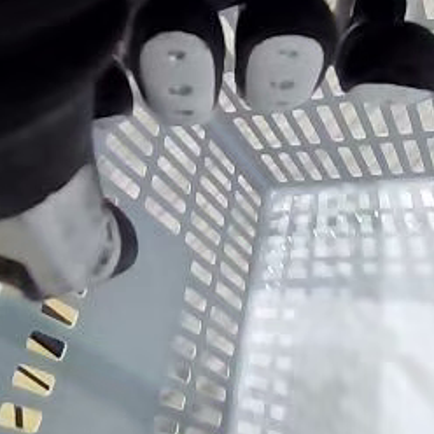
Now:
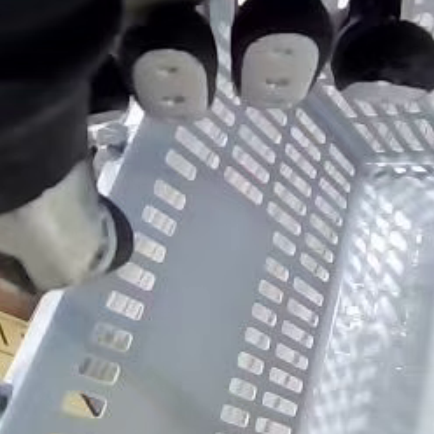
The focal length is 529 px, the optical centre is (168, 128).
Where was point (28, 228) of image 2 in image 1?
on the gripper
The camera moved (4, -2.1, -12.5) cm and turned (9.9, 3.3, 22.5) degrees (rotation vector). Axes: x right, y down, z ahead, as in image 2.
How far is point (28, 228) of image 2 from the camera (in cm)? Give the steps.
Same point in image 1: it moves with the camera, so can't triangulate
Depth ≈ 8.2 cm
